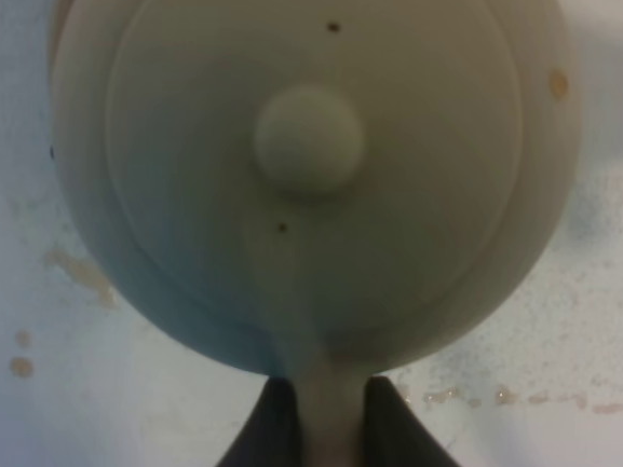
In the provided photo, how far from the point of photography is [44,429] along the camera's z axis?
0.600 ft

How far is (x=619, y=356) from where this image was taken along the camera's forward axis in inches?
6.64

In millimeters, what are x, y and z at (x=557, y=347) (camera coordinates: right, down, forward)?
(62, 29, 168)

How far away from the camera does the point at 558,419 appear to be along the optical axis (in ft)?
0.575

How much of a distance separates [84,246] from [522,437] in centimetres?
12.4

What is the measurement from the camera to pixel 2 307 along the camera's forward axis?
17.1cm

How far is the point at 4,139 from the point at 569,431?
0.527 ft

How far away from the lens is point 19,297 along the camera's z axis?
17.0 cm

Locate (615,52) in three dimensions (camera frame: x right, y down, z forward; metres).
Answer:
(0.066, -0.039, 0.144)

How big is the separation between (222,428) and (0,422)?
0.203 feet

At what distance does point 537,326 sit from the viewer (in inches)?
6.56

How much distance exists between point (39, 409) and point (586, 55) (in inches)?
6.45

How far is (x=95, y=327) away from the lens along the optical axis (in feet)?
0.563

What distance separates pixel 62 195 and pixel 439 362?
0.103 meters

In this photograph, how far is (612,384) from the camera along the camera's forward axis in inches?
6.75

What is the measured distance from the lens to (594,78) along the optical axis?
0.146m

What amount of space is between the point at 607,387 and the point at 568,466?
2.6 centimetres

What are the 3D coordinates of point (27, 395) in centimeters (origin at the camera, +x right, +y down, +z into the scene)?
(-7.7, 4.4, 17.9)
